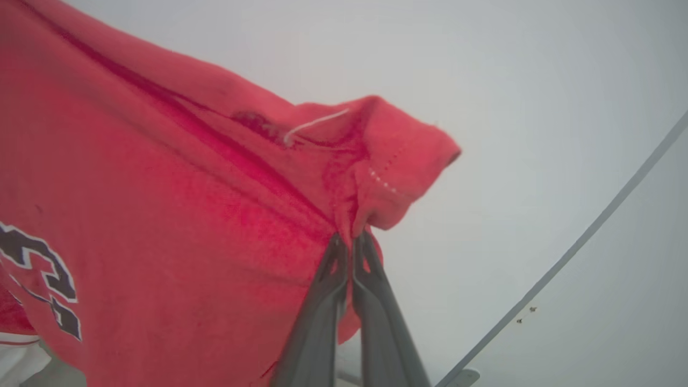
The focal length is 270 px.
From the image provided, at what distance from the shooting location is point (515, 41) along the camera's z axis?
27.3 cm

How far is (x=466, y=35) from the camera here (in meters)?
0.27
